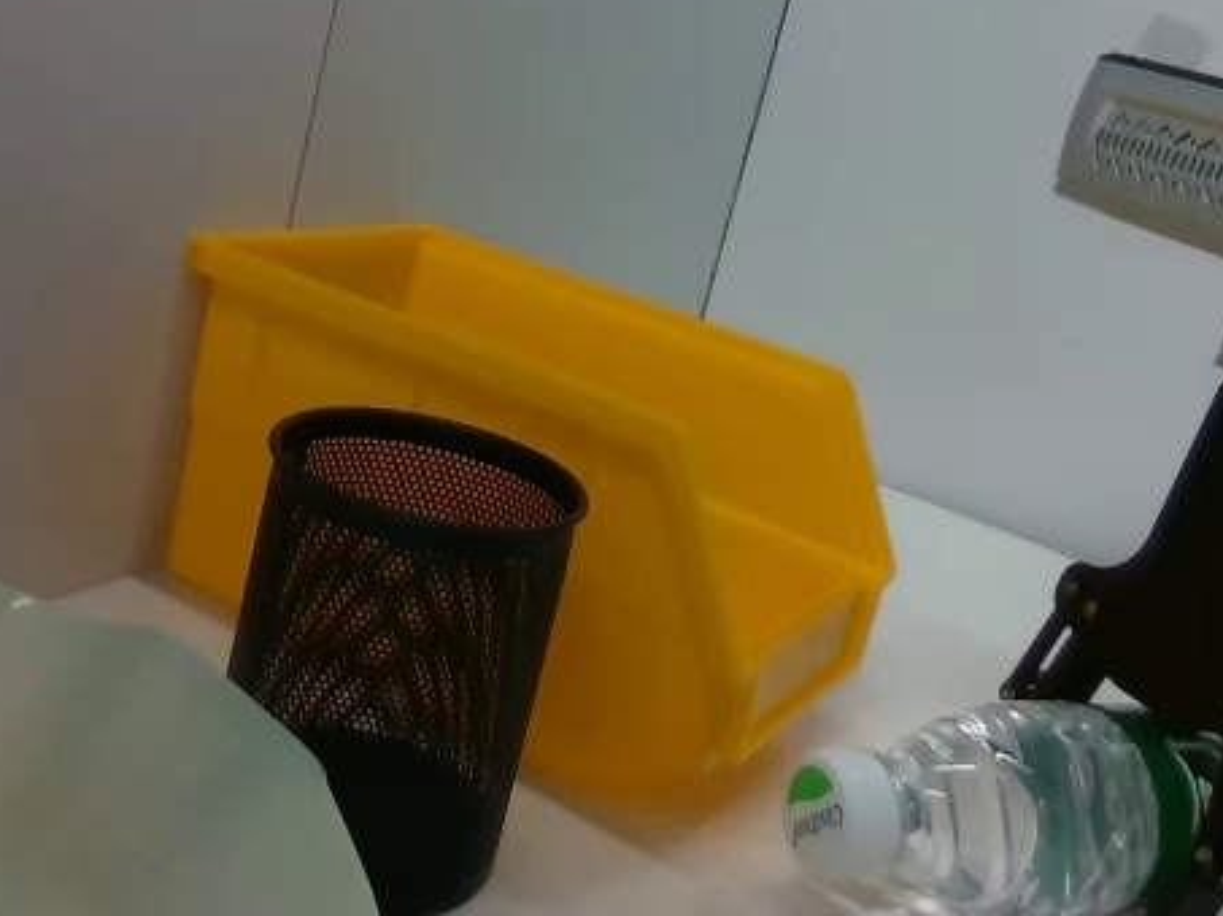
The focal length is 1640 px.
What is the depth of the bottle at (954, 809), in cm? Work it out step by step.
True span ~ 12.2 cm
Endpoints: (786, 809), (1200, 809)
Apparent span = 1200 - 786 = 414 px
Distance = focal length * true span / apparent span = 1640 * 12.2 / 414 = 48.3 cm
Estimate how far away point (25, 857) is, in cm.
37.8
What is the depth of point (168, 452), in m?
0.556
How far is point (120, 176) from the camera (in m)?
0.496
